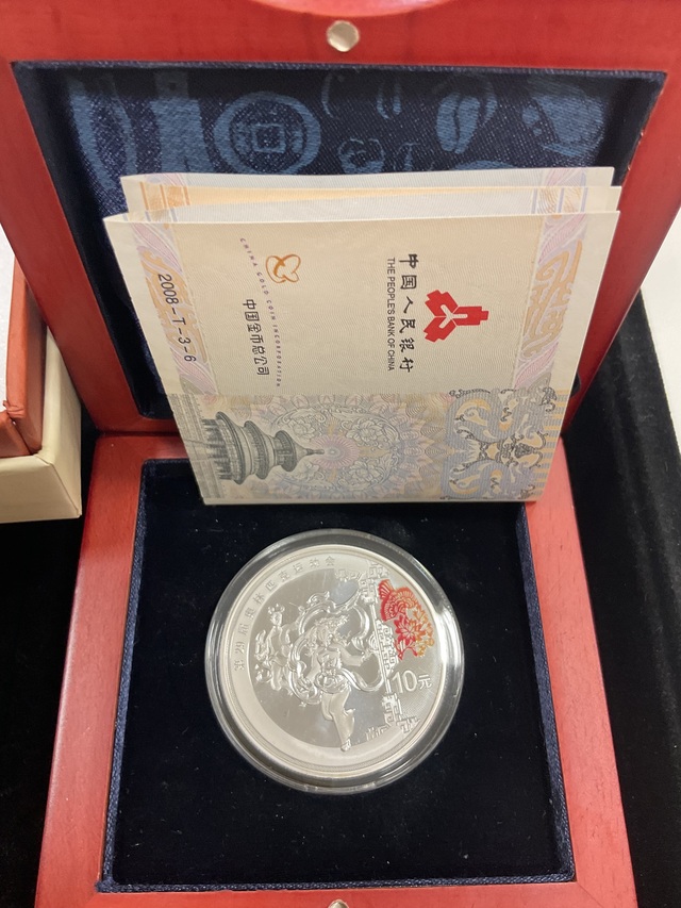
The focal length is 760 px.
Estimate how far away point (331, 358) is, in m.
0.122
